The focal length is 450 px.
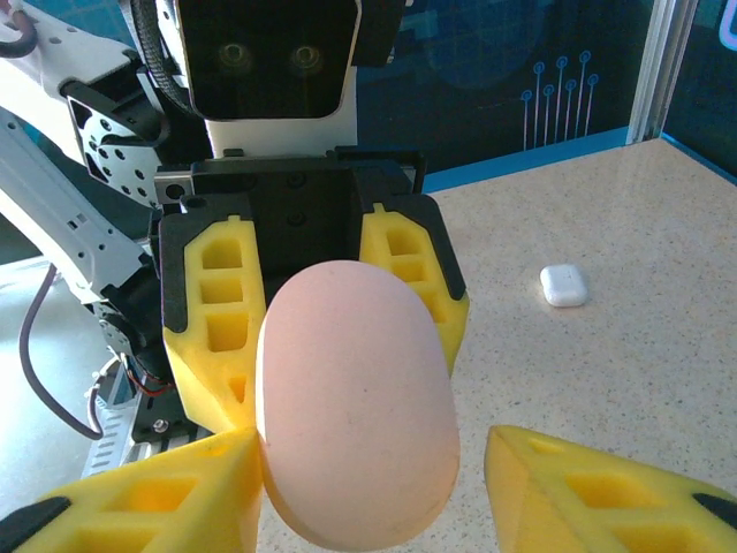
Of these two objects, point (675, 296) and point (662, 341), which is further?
point (675, 296)

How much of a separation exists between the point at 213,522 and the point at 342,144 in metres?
0.134

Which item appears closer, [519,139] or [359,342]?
[359,342]

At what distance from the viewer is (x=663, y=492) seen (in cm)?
6.2

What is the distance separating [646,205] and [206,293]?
655mm

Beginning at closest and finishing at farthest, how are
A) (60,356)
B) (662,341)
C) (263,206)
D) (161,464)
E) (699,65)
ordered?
(161,464) → (263,206) → (662,341) → (60,356) → (699,65)

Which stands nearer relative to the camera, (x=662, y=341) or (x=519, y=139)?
(x=662, y=341)

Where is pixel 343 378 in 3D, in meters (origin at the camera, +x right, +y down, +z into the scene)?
(-0.005, 0.018, 0.086)

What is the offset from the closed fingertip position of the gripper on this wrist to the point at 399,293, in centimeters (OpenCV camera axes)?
(0.5, -3.2, 0.6)

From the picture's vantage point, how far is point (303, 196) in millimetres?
154

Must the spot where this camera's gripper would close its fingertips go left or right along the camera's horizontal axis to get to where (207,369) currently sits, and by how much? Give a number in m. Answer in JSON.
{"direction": "left", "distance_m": 0.040}

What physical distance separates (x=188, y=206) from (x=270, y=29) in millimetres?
55

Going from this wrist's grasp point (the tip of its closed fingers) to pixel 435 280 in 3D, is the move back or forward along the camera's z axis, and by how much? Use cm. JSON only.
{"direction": "forward", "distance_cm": 3.9}

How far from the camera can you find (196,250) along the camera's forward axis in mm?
123

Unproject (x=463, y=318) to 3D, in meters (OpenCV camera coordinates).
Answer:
(0.027, 0.011, 0.129)

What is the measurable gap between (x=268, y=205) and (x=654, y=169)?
70.2cm

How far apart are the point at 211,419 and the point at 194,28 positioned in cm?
9.2

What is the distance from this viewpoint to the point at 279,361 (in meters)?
0.087

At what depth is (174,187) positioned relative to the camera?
148 mm

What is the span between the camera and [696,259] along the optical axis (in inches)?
20.56

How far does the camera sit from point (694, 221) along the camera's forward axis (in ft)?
1.864

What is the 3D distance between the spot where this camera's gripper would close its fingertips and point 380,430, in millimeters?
13

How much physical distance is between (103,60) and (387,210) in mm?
220

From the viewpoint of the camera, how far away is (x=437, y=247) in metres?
0.139

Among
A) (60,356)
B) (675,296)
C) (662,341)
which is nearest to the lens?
(662,341)

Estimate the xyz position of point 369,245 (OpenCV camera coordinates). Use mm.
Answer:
(0, -11, 139)

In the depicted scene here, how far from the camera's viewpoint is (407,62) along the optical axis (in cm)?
66.6
